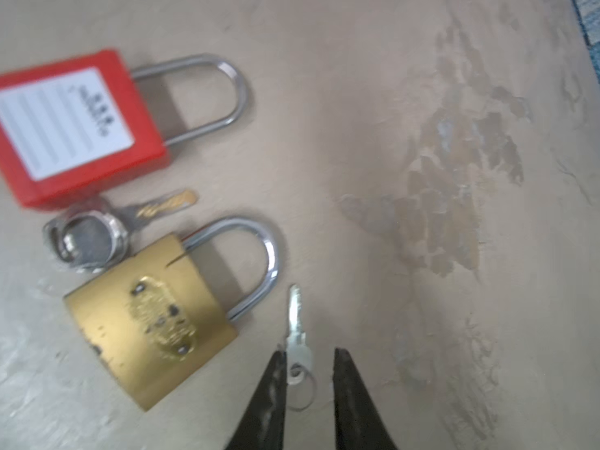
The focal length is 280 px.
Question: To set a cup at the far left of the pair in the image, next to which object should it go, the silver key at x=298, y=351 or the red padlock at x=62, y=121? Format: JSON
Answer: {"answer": "the red padlock"}

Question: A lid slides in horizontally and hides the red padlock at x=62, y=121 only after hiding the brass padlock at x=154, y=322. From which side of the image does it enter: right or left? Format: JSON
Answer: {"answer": "right"}

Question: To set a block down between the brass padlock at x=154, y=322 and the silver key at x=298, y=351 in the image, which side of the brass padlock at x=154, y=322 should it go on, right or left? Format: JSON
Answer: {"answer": "right"}

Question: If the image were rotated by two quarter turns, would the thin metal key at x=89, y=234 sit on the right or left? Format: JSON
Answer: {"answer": "right"}

